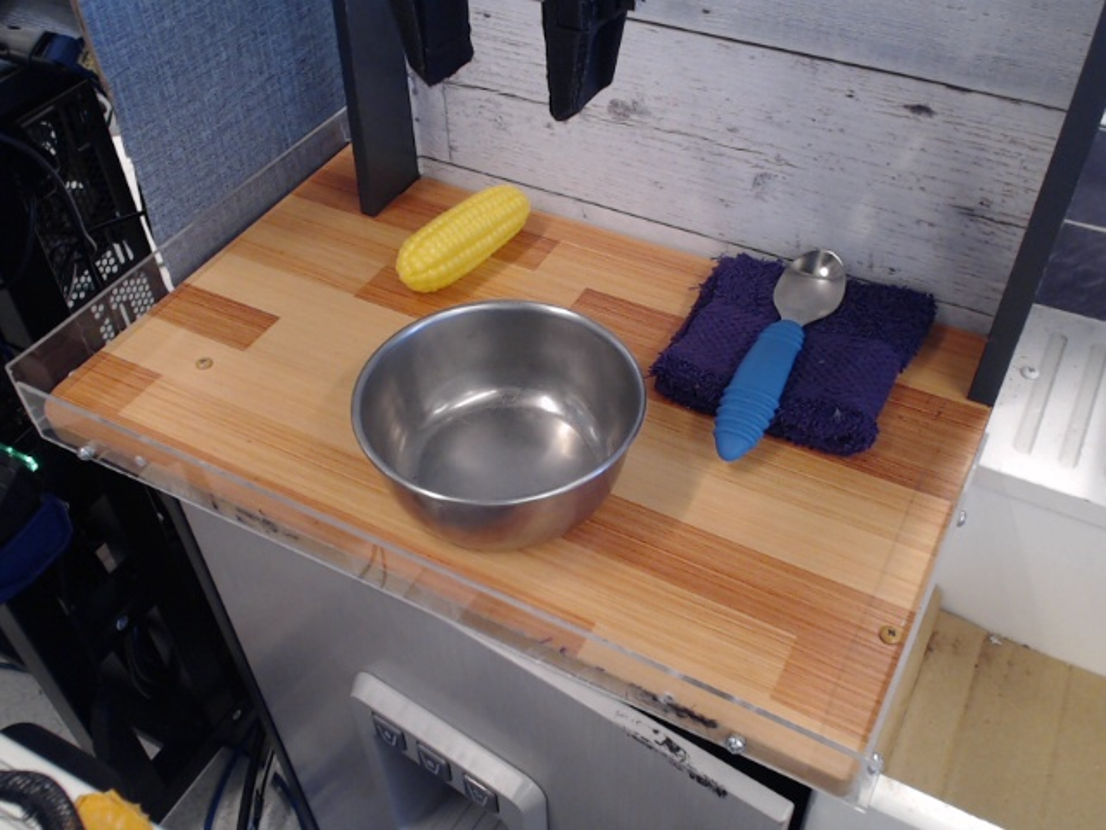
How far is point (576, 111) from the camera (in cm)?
34.1
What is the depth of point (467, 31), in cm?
37.8
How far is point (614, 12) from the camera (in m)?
0.316
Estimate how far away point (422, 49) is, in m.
0.360
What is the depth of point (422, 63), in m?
0.364
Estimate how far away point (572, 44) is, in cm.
32.1
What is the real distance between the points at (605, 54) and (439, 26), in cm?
6.1
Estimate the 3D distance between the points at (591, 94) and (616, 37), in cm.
2.1
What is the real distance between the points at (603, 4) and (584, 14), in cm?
0.8
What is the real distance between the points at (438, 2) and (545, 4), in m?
0.058
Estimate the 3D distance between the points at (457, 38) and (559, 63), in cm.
6.2
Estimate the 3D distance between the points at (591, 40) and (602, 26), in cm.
0.6
